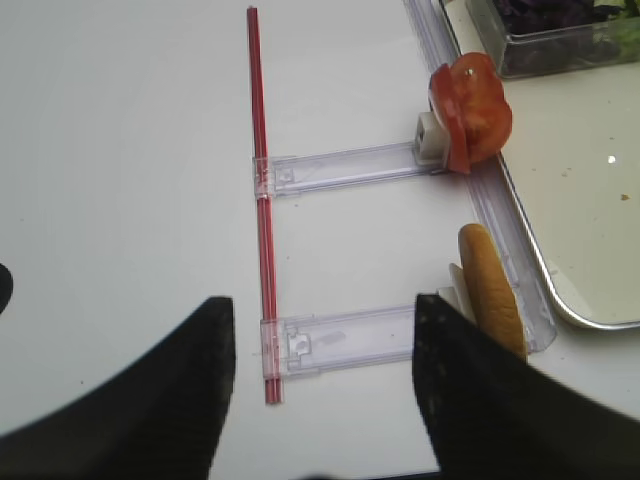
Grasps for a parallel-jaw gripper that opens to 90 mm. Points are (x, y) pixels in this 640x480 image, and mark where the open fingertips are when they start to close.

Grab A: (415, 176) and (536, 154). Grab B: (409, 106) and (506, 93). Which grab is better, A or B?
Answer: B

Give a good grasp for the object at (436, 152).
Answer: [[408, 110], [522, 126]]

